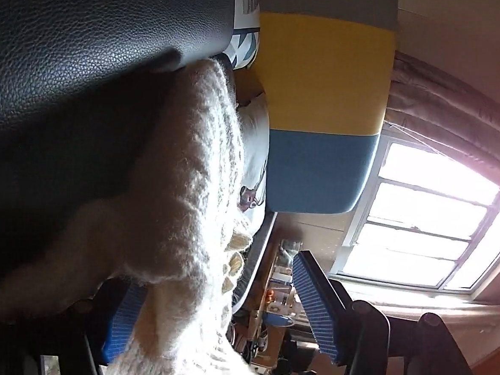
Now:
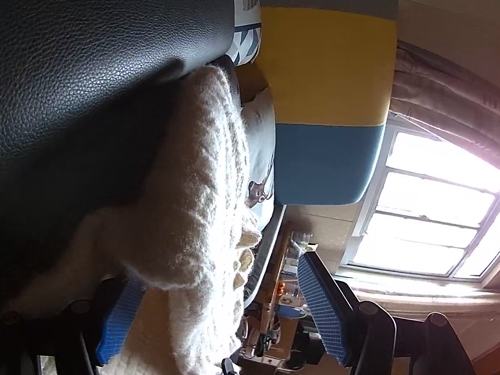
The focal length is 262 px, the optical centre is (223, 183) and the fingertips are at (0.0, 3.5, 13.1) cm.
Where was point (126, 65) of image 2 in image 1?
[122, 48]
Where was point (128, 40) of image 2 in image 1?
[126, 22]
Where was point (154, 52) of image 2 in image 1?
[151, 38]
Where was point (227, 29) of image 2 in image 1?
[226, 27]
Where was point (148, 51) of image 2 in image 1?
[145, 37]
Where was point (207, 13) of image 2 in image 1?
[207, 7]
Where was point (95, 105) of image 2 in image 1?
[87, 85]
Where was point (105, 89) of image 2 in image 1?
[98, 69]
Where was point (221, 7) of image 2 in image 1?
[222, 4]
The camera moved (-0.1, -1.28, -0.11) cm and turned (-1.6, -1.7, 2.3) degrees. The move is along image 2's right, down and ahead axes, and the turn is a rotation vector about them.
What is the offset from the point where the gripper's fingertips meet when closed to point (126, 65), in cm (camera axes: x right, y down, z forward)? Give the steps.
In image 1: (122, 48)
Lens distortion: too large to triangulate
Depth by eye ≈ 12.2 cm
Right of the camera ≈ -5.1 cm
Down from the camera ≈ -6.2 cm
From the fingertips = (right, down, depth) − fingertips = (-5.1, -6.2, 12.2) − (0.0, 3.5, 13.1) = (-5.1, -9.7, -0.9) cm
Would closing now pinch that exact spot? no
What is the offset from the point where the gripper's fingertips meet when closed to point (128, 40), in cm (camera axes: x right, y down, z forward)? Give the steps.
In image 1: (126, 22)
Lens distortion: too large to triangulate
Depth by eye ≈ 11.6 cm
Right of the camera ≈ -5.0 cm
Down from the camera ≈ -7.5 cm
From the fingertips = (right, down, depth) − fingertips = (-5.0, -7.5, 11.6) − (0.0, 3.5, 13.1) = (-5.0, -11.0, -1.5) cm
Would closing now pinch that exact spot? no
